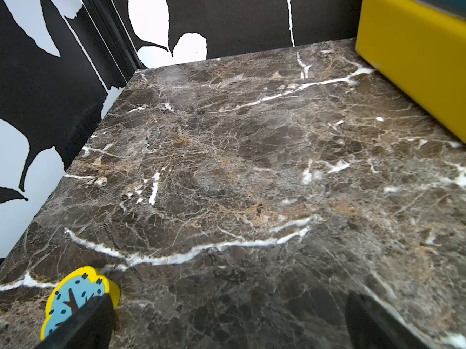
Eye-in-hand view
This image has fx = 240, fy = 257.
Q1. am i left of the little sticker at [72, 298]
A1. no

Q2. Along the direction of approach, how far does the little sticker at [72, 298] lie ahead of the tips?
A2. 1.9 inches in the pointing direction.

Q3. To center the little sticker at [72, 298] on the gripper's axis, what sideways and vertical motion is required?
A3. It's 4.4 inches left and 2.5 inches down in the gripper's frame.

